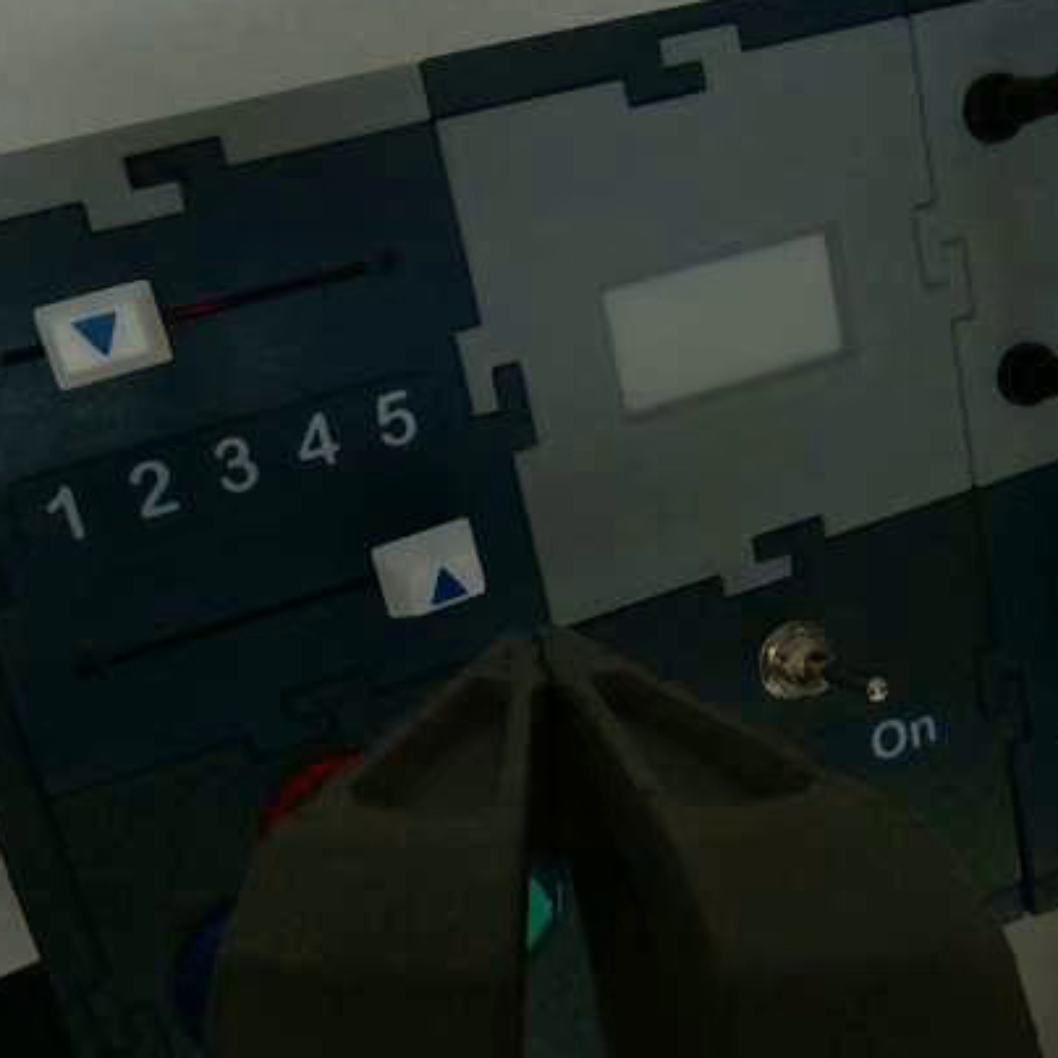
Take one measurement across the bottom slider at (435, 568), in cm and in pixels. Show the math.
Actual size ≈ 1.8 cm
Edges: (381, 587), (478, 554)
Apparent size = sqrt((478 - 381)^2 + (587 - 554)^2) = 102 px
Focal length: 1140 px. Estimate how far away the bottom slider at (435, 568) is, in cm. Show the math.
Depth = focal length * actual size / apparent size = 1140 * 1.8 / 102 = 20.1 cm
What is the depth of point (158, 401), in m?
0.197
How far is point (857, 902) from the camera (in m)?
0.074
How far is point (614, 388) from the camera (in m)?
0.219
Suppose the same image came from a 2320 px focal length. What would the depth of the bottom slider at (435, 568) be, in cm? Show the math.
Depth = focal length * actual size / apparent size = 2320 * 1.8 / 102 = 40.9 cm
